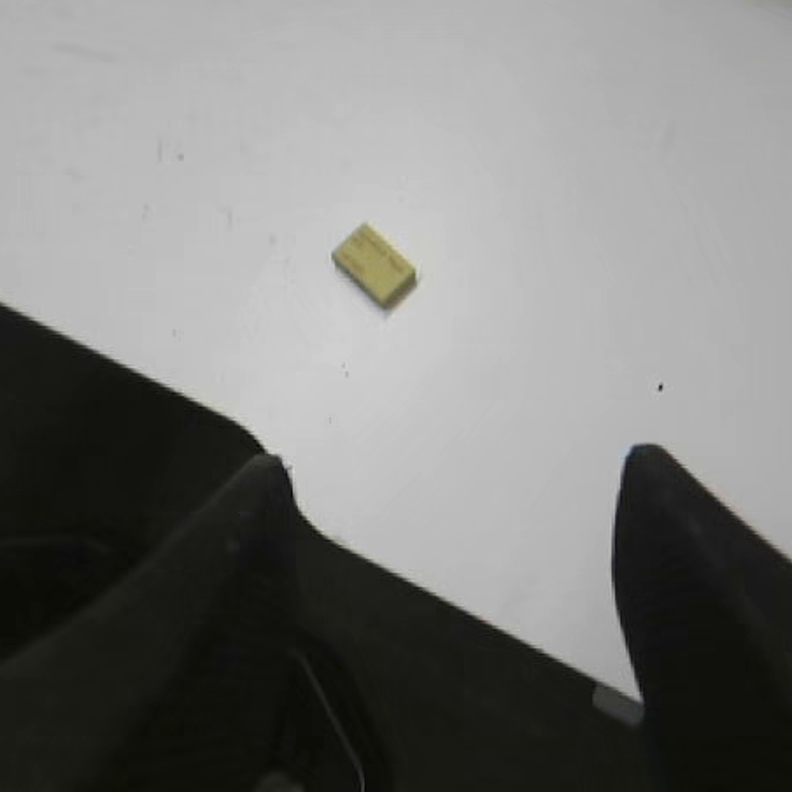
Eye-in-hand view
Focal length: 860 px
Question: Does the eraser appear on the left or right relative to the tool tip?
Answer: left

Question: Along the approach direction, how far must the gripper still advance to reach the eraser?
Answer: ~25.0 cm

